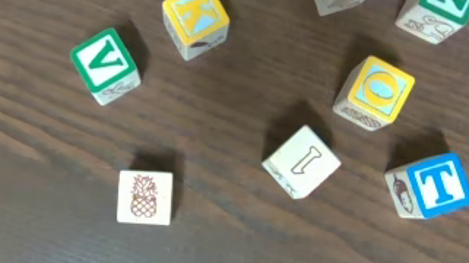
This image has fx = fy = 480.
the pineapple-picture block at (146,187) width (real) ... 0.03 m
breadth of the plain block at (301,164) ... 0.03 m
the green-framed cube at (104,62) distance to camera ... 0.27 m
3D dist the pineapple-picture block at (146,187) to the green-framed cube at (104,62) ... 0.08 m
